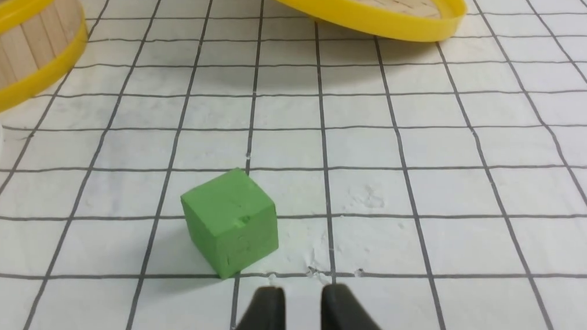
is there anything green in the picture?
yes, there's a green cube.
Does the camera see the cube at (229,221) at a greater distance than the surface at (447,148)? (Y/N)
N
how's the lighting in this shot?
bright and fairly even
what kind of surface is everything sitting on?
a white surface with dark grid lines
